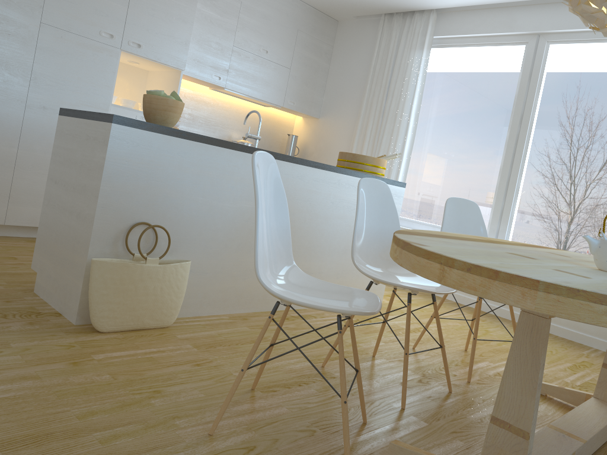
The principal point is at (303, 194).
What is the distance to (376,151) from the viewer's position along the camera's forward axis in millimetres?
5392

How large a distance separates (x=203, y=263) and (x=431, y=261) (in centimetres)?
176

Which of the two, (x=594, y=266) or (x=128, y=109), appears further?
(x=128, y=109)

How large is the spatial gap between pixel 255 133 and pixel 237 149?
322cm

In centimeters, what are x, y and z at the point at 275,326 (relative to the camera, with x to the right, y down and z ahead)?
(-15, 73, 291)

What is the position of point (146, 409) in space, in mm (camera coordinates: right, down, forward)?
(-509, 700, 1704)

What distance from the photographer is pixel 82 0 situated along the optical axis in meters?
3.85

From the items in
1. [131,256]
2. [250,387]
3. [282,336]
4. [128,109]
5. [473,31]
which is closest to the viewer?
[250,387]

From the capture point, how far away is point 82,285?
2.32m

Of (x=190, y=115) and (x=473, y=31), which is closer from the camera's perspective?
(x=473, y=31)

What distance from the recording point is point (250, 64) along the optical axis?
208 inches

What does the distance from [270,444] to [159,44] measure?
3.54m

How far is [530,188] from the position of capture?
4.50 metres

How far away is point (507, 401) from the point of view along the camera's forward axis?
150 centimetres

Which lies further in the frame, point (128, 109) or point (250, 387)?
point (128, 109)

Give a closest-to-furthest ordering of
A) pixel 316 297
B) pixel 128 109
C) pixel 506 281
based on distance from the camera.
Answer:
pixel 506 281
pixel 316 297
pixel 128 109

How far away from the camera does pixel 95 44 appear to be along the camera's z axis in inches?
156

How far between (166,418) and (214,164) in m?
1.37

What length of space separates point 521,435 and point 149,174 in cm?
184

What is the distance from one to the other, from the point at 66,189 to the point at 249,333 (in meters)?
1.15

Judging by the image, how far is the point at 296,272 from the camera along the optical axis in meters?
1.96

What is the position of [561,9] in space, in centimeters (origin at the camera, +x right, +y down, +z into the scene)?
(216, -155, 440)

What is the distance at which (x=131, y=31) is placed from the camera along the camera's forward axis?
4.16 metres
